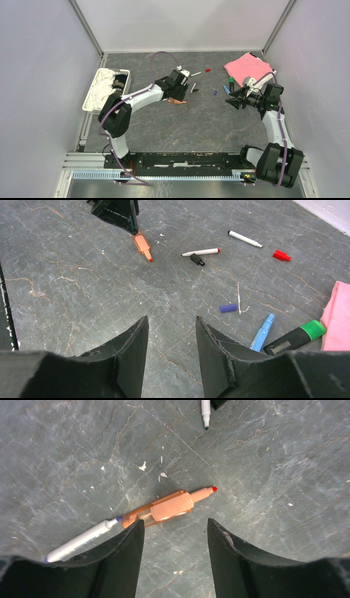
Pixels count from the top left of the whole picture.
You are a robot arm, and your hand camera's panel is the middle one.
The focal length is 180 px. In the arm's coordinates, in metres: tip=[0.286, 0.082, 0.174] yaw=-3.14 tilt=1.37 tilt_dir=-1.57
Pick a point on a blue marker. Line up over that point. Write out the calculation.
Blue marker: pixel (262, 332)
Spot straight below the gripper: (174, 356)
Offset right in the image ≈ 0.144 m
Offset up in the image ≈ 0.033 m
Image right, in the arm's axes = (cos(yaw), sin(yaw)) = (cos(-3.14), sin(-3.14)) = (-1.000, -0.002)
Image up, in the arm's axes = (-sin(yaw), cos(yaw)) = (0.002, -1.000)
Move = offset right × image right + offset up × image up = 0.144 × (-1.000, -0.002) + 0.033 × (0.002, -1.000) = (-0.144, -0.033) m
New position = tip + move = (0.286, 0.082) + (-0.144, -0.033) = (0.142, 0.049) m
Length of the move = √((-0.144)² + (-0.033)²) = 0.148 m
Lined up to begin with (within 0.02 m)? 0.148 ≥ 0.02, so no
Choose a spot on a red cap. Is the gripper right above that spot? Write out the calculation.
Red cap: pixel (281, 255)
Spot straight below the gripper: (174, 356)
Offset right in the image ≈ 0.225 m
Offset up in the image ≈ 0.200 m
Image right, in the arm's axes = (cos(yaw), sin(yaw)) = (cos(-3.14), sin(-3.14)) = (-1.000, -0.002)
Image up, in the arm's axes = (-sin(yaw), cos(yaw)) = (0.002, -1.000)
Move = offset right × image right + offset up × image up = 0.225 × (-1.000, -0.002) + 0.200 × (0.002, -1.000) = (-0.225, -0.200) m
New position = tip + move = (0.286, 0.082) + (-0.225, -0.200) = (0.061, -0.118) m
Length of the move = √((-0.225)² + (-0.200)²) = 0.301 m
Lined up (within 0.02 m)? 0.301 ≥ 0.02, so no
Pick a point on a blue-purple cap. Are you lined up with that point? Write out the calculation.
Blue-purple cap: pixel (228, 308)
Spot straight below the gripper: (174, 356)
Offset right in the image ≈ 0.098 m
Offset up in the image ≈ 0.083 m
Image right, in the arm's axes = (cos(yaw), sin(yaw)) = (cos(-3.14), sin(-3.14)) = (-1.000, -0.002)
Image up, in the arm's axes = (-sin(yaw), cos(yaw)) = (0.002, -1.000)
Move = offset right × image right + offset up × image up = 0.098 × (-1.000, -0.002) + 0.083 × (0.002, -1.000) = (-0.098, -0.083) m
New position = tip + move = (0.286, 0.082) + (-0.098, -0.083) = (0.188, -0.001) m
Length of the move = √((-0.098)² + (-0.083)²) = 0.128 m
Lined up (within 0.02 m)? 0.128 ≥ 0.02, so no
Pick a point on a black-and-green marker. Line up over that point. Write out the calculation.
Black-and-green marker: pixel (296, 338)
Spot straight below the gripper: (174, 356)
Offset right in the image ≈ 0.199 m
Offset up in the image ≈ 0.023 m
Image right, in the arm's axes = (cos(yaw), sin(yaw)) = (cos(-3.14), sin(-3.14)) = (-1.000, -0.002)
Image up, in the arm's axes = (-sin(yaw), cos(yaw)) = (0.002, -1.000)
Move = offset right × image right + offset up × image up = 0.199 × (-1.000, -0.002) + 0.023 × (0.002, -1.000) = (-0.199, -0.023) m
New position = tip + move = (0.286, 0.082) + (-0.199, -0.023) = (0.087, 0.059) m
Length of the move = √((-0.199)² + (-0.023)²) = 0.200 m
Lined up to begin with (within 0.02 m)? 0.200 ≥ 0.02, so no
